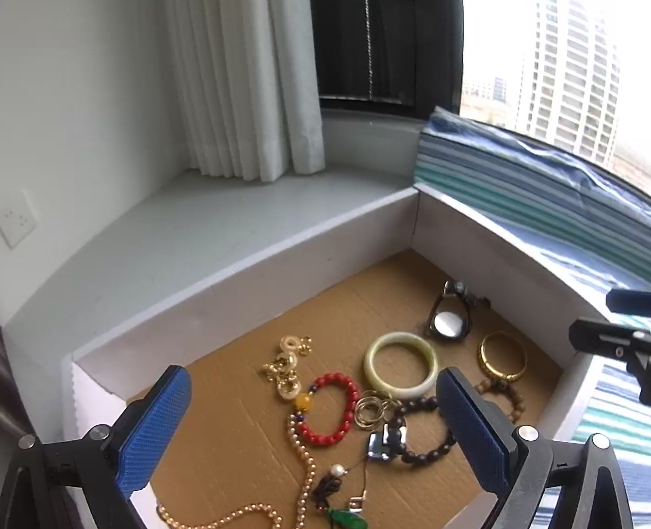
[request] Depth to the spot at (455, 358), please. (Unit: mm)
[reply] Depth: 300 millimetres.
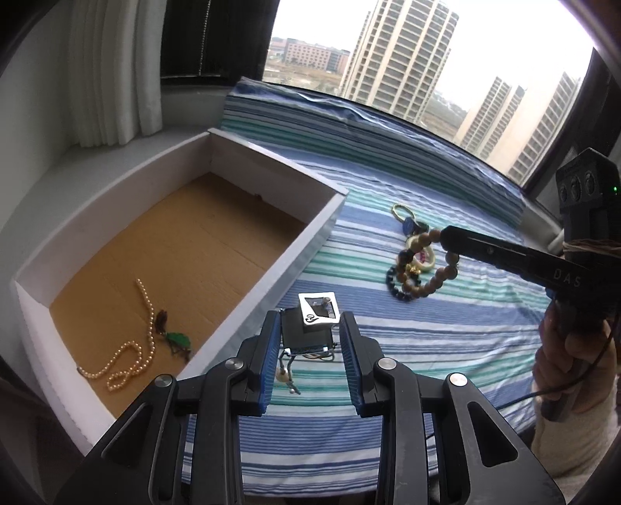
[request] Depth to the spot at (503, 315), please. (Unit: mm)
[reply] Depth: 435 millimetres.
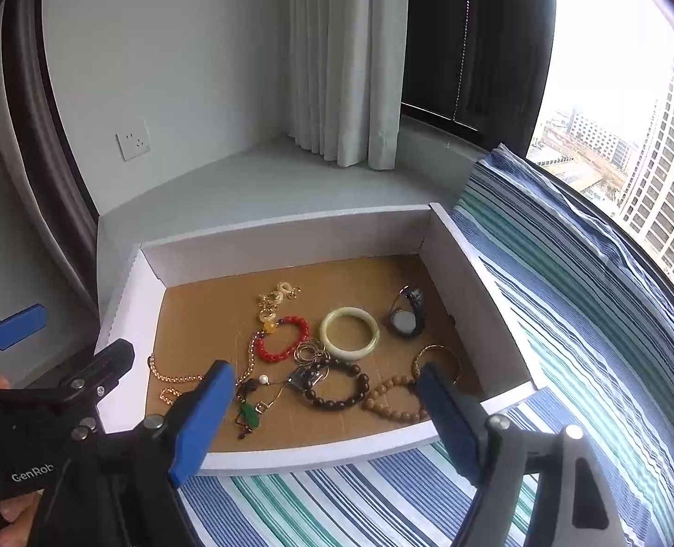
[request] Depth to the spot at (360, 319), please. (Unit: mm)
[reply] Depth: 392 millimetres.
